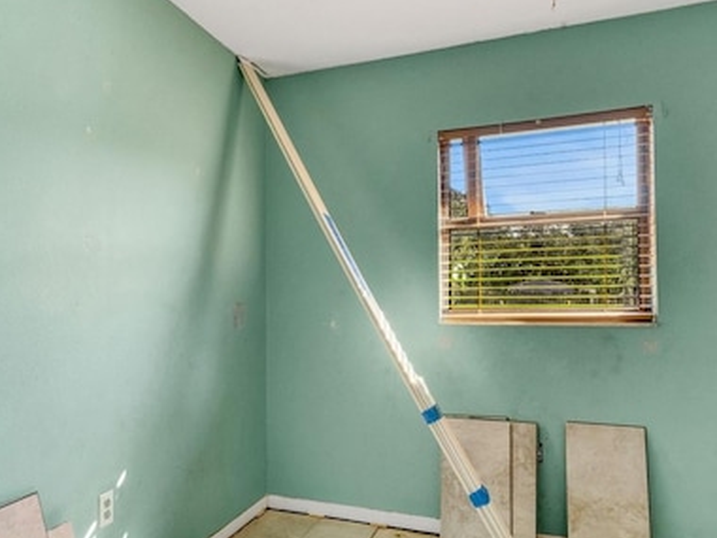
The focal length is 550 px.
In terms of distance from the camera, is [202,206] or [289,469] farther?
[289,469]

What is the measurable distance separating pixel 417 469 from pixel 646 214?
1616 millimetres

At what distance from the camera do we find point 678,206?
2.60 metres

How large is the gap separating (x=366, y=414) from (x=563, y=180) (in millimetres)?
1514

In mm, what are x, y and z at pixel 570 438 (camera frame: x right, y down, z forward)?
(963, 790, 2643)

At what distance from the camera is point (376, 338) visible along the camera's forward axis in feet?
9.57

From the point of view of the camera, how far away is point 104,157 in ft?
6.23

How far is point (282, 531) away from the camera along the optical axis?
8.99 ft

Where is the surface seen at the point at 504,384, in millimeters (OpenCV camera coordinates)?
(695, 565, 2755)

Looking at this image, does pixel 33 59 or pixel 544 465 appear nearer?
pixel 33 59

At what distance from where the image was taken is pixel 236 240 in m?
2.81

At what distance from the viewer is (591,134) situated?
2751 millimetres

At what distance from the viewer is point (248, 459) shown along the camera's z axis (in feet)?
9.38

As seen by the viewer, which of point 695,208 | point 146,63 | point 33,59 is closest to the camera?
point 33,59

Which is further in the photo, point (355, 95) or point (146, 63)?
point (355, 95)

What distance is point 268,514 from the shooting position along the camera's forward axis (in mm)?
2959

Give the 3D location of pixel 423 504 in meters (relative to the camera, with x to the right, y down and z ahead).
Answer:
(0.32, 1.21, 2.82)

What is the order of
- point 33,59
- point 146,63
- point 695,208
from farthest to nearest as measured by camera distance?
point 695,208
point 146,63
point 33,59

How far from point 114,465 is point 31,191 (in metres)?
1.01

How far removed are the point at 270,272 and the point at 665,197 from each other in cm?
193

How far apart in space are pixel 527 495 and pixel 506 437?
10.8 inches

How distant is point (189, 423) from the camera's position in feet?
7.75

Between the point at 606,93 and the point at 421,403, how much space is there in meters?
1.65
